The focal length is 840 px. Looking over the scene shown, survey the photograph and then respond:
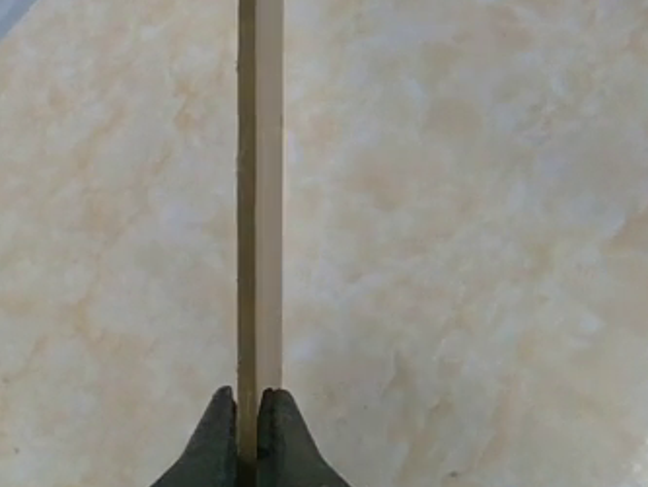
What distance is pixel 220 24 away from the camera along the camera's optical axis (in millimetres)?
585

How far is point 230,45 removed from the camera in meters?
0.58

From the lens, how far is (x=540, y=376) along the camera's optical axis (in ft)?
1.46

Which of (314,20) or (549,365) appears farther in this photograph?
(314,20)

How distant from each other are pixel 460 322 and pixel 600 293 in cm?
7.4

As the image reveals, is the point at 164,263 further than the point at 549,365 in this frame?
Yes

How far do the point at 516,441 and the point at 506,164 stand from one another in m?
0.16

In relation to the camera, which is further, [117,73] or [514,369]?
[117,73]

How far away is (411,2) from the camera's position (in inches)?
21.82

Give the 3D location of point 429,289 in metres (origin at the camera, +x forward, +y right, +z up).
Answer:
(0.477, 0.058, -0.026)

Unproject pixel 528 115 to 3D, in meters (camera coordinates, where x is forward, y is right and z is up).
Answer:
(0.504, 0.117, 0.073)

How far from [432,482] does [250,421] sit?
0.33 m

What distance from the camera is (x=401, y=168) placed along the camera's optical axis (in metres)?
0.51

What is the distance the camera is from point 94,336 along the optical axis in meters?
0.51

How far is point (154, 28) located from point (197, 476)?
539 mm

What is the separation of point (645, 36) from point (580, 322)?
17.7 centimetres

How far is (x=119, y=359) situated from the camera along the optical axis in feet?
1.65

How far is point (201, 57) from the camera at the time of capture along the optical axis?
577 mm

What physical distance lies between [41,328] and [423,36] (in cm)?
30.4

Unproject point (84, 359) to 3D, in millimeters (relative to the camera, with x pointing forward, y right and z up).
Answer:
(508, -149, -72)

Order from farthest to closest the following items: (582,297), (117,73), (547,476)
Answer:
(117,73), (582,297), (547,476)

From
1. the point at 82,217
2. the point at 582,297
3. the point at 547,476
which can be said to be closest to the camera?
the point at 547,476

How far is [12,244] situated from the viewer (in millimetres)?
555
